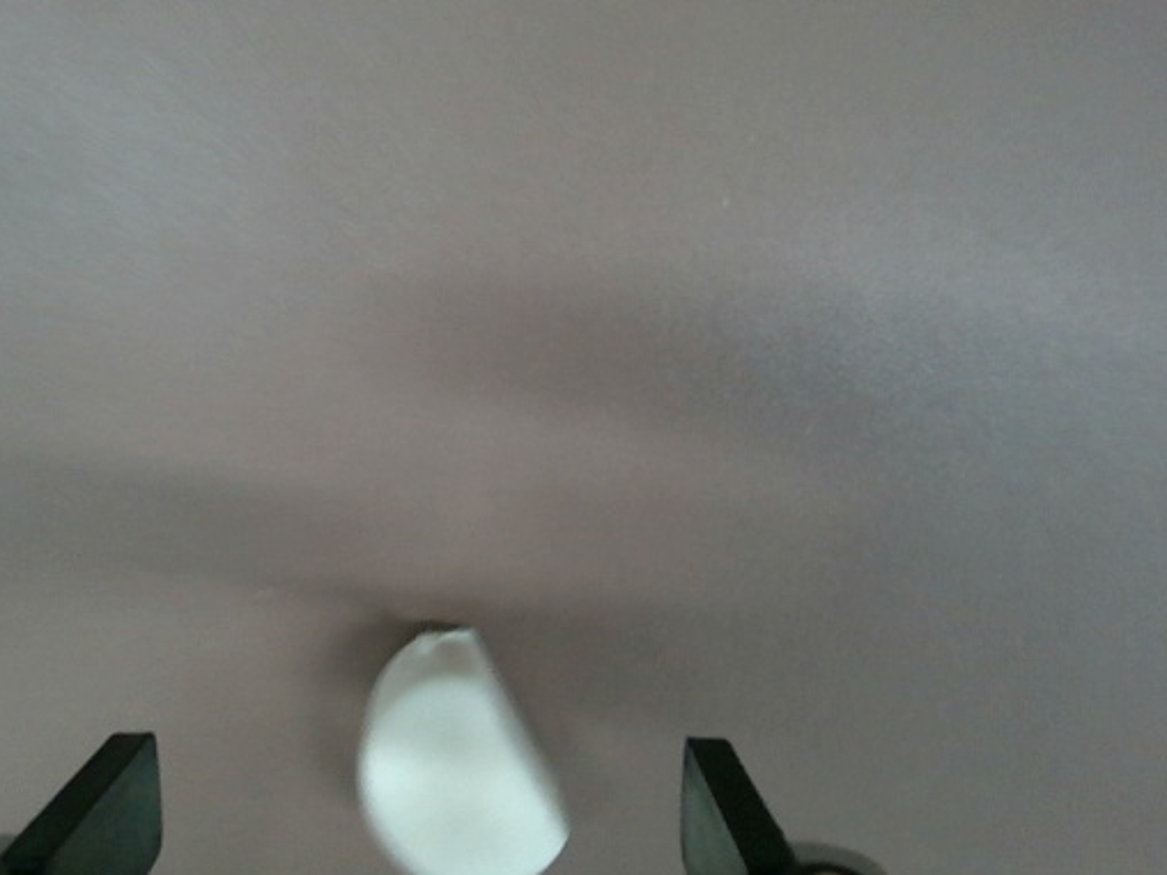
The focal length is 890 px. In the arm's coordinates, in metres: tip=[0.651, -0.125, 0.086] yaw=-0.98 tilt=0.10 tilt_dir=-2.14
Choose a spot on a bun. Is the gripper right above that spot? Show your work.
Bun: pixel (460, 765)
Going straight down, the gripper lands at: (425, 631)
Error right in the image ≈ 0.008 m
Error up in the image ≈ -0.027 m
Image right, in the arm's axes = (cos(yaw), sin(yaw)) = (cos(-0.98), sin(-0.98)) = (0.557, -0.830)
Image up, in the arm's axes = (-sin(yaw), cos(yaw)) = (0.830, 0.557)
Move = error right × image right + error up × image up = 0.008 × (0.557, -0.830) + (-0.027) × (0.830, 0.557) = (-0.018, -0.022) m
Goal = tip + move = (0.651, -0.125) + (-0.018, -0.022) = (0.633, -0.147) m
Distance to move = √((-0.018)² + (-0.022)²) = 0.028 m
Lined up (within 0.02 m)? 0.028 ≥ 0.02, so no
